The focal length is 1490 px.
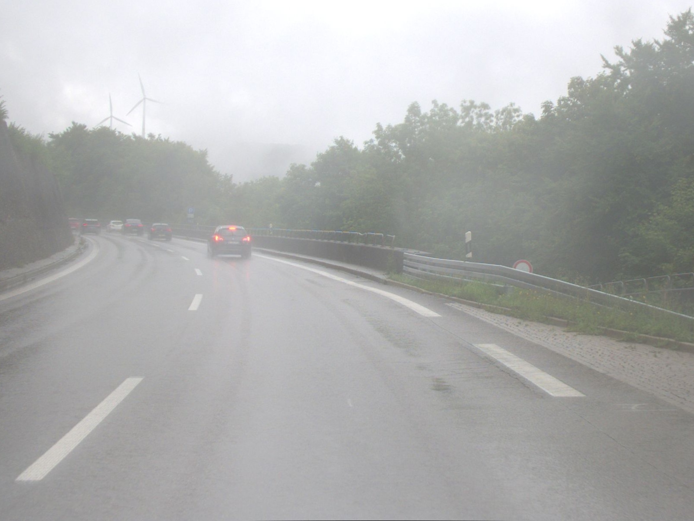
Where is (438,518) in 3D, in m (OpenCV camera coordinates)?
(0.48, 1.36, 7.87)

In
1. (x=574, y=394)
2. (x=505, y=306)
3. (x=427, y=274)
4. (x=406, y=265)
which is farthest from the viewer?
(x=406, y=265)

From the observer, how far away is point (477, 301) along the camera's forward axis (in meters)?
28.6

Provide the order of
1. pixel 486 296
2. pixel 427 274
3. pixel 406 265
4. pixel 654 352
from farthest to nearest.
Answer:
1. pixel 406 265
2. pixel 427 274
3. pixel 486 296
4. pixel 654 352

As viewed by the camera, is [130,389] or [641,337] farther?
[641,337]

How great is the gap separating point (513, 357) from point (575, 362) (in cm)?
87

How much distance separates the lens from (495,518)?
7829mm

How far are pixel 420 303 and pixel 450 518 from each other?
21.2 metres

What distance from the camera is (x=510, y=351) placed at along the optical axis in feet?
60.0

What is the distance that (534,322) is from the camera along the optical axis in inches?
913

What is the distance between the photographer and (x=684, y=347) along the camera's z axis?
60.1 ft

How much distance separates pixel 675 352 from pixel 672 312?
173cm

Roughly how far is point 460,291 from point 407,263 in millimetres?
11603

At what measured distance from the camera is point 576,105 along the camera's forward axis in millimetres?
69629

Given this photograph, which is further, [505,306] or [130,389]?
[505,306]

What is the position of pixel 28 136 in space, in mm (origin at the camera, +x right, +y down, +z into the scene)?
(-11850, -4569, 55439)

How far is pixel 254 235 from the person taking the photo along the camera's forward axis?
6583 cm

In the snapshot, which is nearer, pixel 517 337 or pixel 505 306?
pixel 517 337

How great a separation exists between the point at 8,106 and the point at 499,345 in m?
35.2

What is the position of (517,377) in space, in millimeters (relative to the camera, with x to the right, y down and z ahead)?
(1776, 1213, 15485)

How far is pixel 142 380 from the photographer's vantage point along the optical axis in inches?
575

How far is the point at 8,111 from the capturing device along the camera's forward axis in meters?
51.1

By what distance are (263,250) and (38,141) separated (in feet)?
42.6
